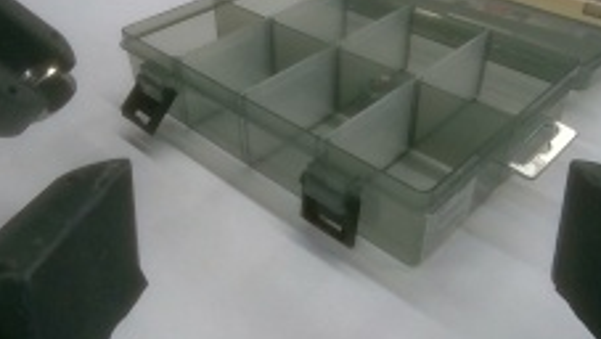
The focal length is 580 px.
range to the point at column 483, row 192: 243 mm
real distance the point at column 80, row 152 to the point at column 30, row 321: 244 mm
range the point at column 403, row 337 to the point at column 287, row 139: 90 mm
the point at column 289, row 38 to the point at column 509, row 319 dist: 177 mm
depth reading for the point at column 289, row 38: 307 mm
